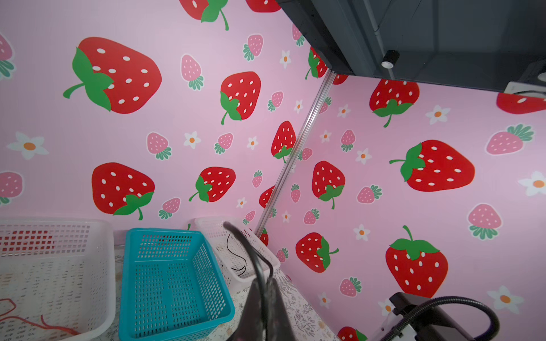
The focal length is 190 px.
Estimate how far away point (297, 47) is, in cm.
81.0
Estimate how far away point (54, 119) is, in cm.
47.0
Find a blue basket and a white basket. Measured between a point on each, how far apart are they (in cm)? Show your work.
Blue basket: at (177, 302), depth ≈ 58.4 cm
White basket: at (57, 271), depth ≈ 50.8 cm
Gap in the image plane ≈ 31.1 cm
Depth gap = 58.4 - 50.8 = 7.6 cm
Distance = √(gap in the image plane² + depth gap²) = √(31.1² + 7.6²) = 32.0 cm
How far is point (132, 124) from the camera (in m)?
0.574
